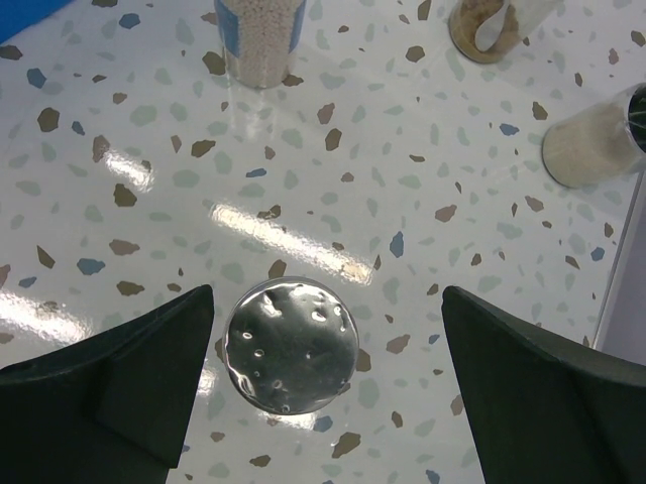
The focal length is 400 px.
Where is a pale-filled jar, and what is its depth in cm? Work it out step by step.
Position in the image: (596, 141)
Edge pixels: (590, 107), (609, 179)
Span in the image = sqrt((609 - 590)**2 + (179 - 107)**2) = 74 px
Real span ~ 6.3 cm
Distance = focal length * real span / span in the image = 400 * 6.3 / 74 = 34.1 cm
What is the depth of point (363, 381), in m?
0.321
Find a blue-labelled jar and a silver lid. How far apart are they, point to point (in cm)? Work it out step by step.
Blue-labelled jar: at (260, 35), depth ~ 25.2 cm
Silver lid: at (291, 345), depth ~ 16.4 cm
Offset in the image plane ~ 17.8 cm
Depth offset = 25.2 - 16.4 = 8.8 cm
Distance = sqrt(offset in the image plane**2 + depth offset**2) = sqrt(17.8**2 + 8.8**2) = 19.9 cm
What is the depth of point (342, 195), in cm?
32.9
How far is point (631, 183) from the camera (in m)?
0.387
